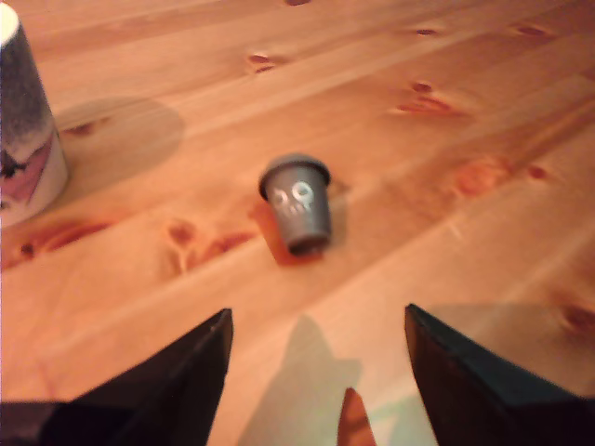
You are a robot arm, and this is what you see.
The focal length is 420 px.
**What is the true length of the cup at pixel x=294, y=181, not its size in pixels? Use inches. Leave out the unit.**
1.9

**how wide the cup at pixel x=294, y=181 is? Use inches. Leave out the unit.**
1.1

